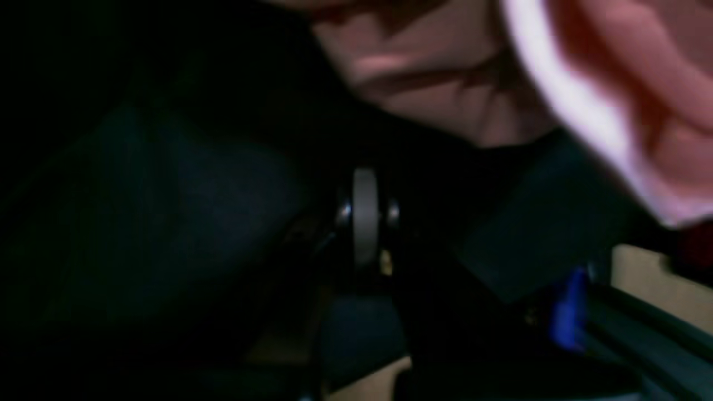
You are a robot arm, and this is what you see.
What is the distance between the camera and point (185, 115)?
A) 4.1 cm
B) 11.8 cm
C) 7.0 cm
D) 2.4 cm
B) 11.8 cm
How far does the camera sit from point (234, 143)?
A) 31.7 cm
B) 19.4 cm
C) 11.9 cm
C) 11.9 cm
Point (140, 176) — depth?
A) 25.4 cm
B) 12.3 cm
B) 12.3 cm
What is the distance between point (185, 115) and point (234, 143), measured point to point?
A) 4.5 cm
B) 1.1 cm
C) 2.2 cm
C) 2.2 cm
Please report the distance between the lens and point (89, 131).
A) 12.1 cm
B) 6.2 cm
A) 12.1 cm
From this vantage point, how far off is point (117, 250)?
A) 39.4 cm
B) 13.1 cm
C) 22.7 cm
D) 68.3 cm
B) 13.1 cm
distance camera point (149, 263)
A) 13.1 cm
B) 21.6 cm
A) 13.1 cm
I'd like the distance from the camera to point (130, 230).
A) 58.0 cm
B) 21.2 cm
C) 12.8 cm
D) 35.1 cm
C) 12.8 cm
